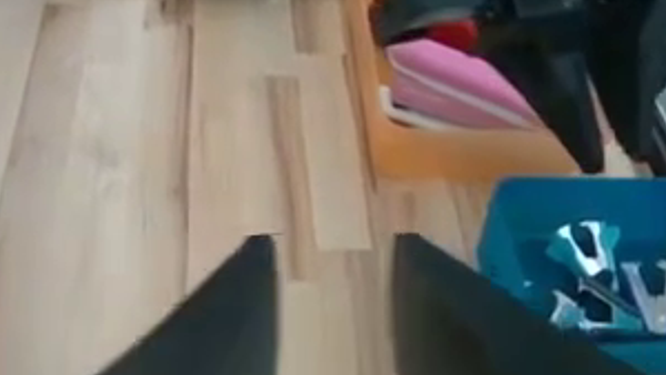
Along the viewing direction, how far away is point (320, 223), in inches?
21.5 inches
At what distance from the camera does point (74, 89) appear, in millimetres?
585 millimetres
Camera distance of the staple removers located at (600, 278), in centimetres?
52.9 centimetres
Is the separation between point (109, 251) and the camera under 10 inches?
Nope
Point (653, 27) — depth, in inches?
12.7 inches
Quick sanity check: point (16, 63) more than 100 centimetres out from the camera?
Nope
